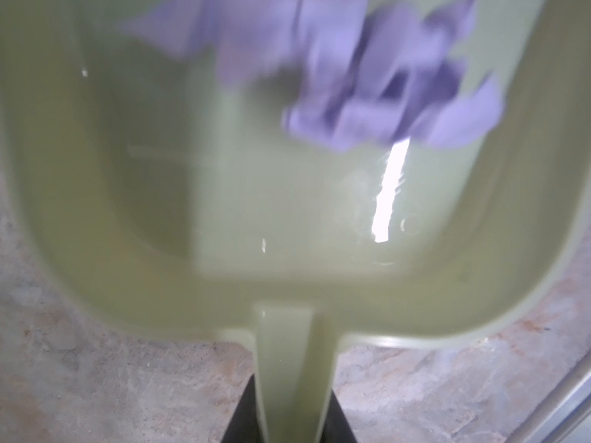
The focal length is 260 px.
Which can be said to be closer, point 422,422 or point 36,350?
point 36,350

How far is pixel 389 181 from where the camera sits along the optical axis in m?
0.08

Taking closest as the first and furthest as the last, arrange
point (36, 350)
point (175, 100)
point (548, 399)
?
point (175, 100), point (36, 350), point (548, 399)

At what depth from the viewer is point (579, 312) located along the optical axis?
10.6 cm

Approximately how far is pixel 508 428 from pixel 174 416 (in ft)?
0.57

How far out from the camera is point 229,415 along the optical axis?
12.4 centimetres

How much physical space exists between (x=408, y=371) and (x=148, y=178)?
0.13m

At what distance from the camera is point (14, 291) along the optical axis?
93 millimetres

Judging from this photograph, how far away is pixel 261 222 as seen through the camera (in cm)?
8.5

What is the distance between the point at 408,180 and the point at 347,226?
0.074ft

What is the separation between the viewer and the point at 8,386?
0.11 meters

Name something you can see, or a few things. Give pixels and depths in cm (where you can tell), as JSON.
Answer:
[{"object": "dustpan", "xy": [206, 191], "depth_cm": 8.2}, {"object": "paper scrap", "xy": [346, 71]}]

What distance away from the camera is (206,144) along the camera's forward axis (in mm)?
77

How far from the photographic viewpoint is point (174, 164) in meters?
0.08

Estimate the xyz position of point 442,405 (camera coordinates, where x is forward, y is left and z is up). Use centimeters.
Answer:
(12.6, -7.2, -8.5)

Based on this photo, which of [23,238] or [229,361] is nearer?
[23,238]

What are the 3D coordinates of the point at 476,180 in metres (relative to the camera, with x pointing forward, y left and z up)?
(0.084, -0.056, 0.012)

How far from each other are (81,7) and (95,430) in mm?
175
